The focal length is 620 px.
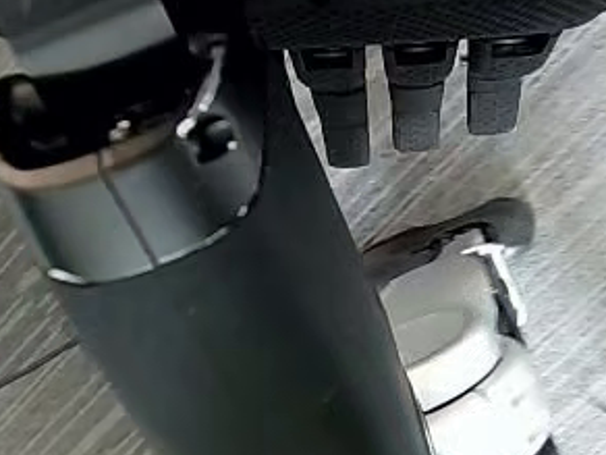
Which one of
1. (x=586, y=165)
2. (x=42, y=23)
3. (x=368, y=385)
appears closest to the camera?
(x=42, y=23)

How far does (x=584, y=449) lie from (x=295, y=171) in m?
0.660

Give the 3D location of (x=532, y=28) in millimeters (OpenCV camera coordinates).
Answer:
(28, -24, 75)

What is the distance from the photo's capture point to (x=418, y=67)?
0.458 feet

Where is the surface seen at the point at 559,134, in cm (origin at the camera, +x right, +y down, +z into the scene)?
(24.1, -8.8, 57.9)

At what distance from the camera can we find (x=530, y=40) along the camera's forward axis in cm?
10.9

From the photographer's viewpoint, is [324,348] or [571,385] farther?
[571,385]

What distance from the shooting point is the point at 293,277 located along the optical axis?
7.7 cm

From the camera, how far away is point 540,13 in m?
0.070

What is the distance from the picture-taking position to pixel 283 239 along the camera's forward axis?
7.5 centimetres

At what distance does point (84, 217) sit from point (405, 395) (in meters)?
0.058

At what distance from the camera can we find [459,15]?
0.069 meters

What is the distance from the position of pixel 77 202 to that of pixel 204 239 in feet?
0.044

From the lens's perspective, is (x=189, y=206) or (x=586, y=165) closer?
(x=189, y=206)

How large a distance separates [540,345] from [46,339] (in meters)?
0.527

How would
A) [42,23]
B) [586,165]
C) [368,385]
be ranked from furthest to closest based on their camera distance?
[586,165] → [368,385] → [42,23]

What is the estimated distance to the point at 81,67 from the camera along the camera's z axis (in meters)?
0.064

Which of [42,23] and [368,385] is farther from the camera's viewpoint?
[368,385]

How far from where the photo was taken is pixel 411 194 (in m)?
0.614

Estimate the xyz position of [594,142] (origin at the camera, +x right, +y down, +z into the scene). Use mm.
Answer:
(272, -79, 576)

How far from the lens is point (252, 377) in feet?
0.258

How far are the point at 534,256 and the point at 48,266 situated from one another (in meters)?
0.588
